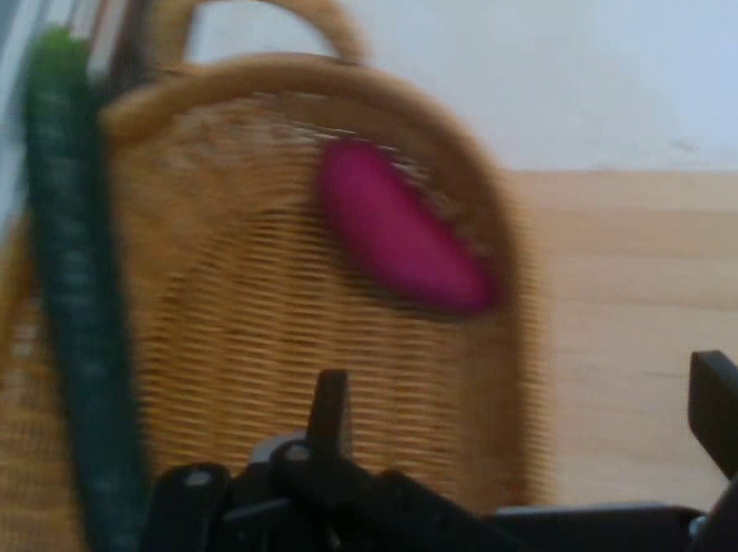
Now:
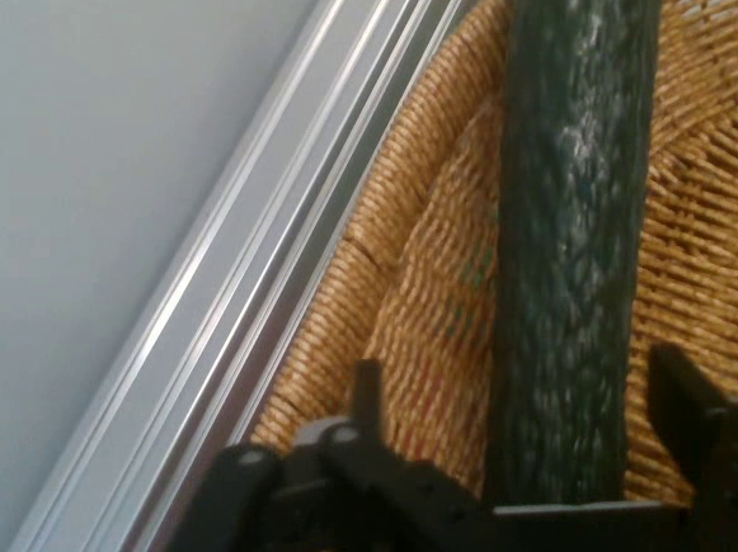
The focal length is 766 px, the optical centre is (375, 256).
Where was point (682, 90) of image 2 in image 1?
[165, 223]
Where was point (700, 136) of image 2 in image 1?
[180, 248]
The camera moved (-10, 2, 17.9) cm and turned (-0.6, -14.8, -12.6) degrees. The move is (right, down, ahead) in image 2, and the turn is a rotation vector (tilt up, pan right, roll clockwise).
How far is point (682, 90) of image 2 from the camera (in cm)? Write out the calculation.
Match in image 1: (165, 223)
Lens distortion: small
With the camera's turn undone = (165, 223) rotated by (0.6, 14.8, 12.6) degrees = (379, 194)
Disparity in x = 379 − 682 = -303 px
Pixels from centre = 379 − 375 = 4 px
Depth = (focal length × move right − pixels from centre × move ahead) ÷ disparity = (766 × (-10) − 4 × 17.9) ÷ (-303) = (-7660 − 71.6) ÷ (-303) = -7731.6 ÷ (-303) = 25.5 cm
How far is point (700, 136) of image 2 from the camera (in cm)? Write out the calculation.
Match in image 1: (180, 248)
Lens distortion: small
With the camera's turn undone = (180, 248) rotated by (0.6, 14.8, 12.6) degrees = (387, 221)
Disparity in x = 387 − 700 = -313 px
Pixels from centre = 387 − 375 = 12 px
Depth = (focal length × move right − pixels from centre × move ahead) ÷ disparity = (766 × (-10) − 12 × 17.9) ÷ (-313) = (-7660 − 214.8) ÷ (-313) = -7874.8 ÷ (-313) = 25.2 cm
